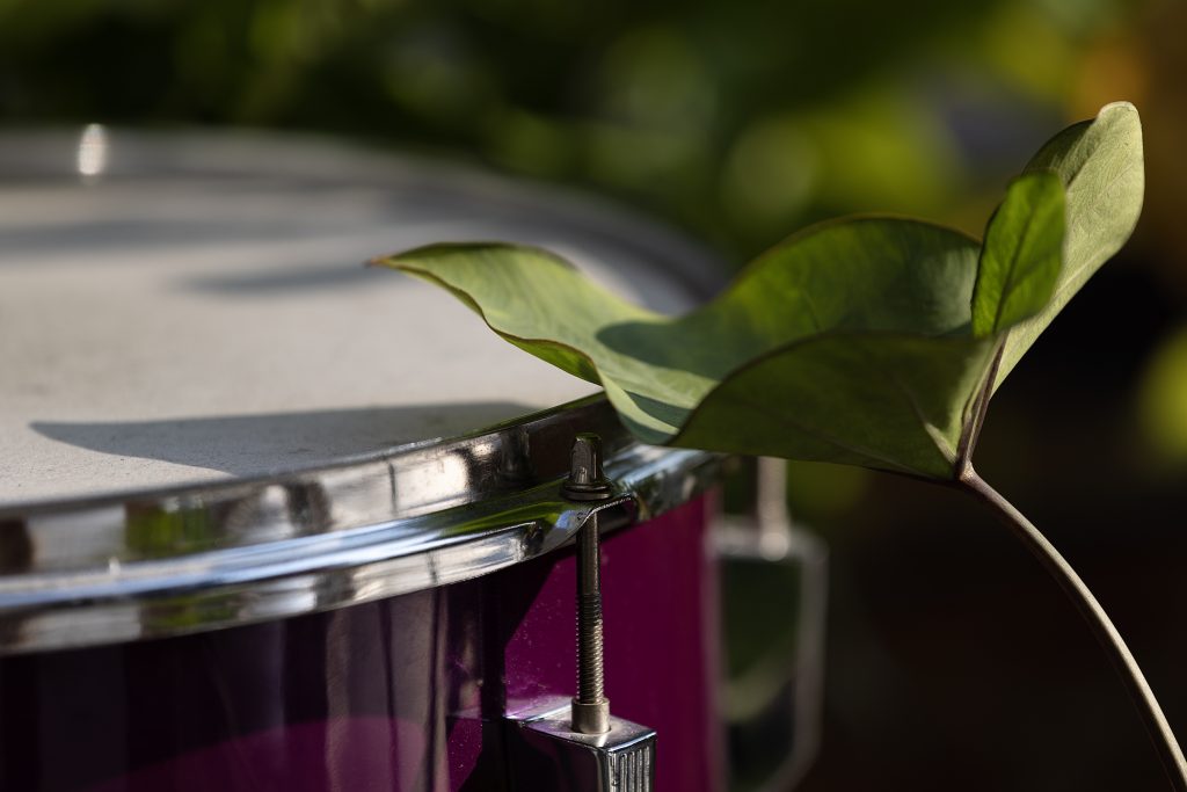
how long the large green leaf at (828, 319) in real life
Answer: approx. 12.3 cm
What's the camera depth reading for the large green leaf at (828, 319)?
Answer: approx. 35.3 cm
